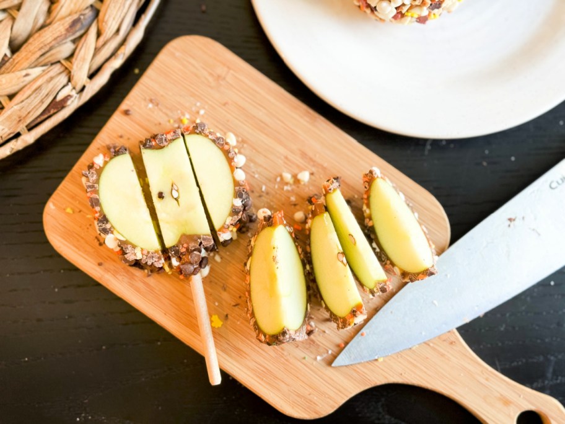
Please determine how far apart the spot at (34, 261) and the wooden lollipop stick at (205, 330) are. 11.0 cm
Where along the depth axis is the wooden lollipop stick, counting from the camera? 33.1 cm
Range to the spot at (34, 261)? 35.7 cm
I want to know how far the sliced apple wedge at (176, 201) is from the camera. 32.6 cm
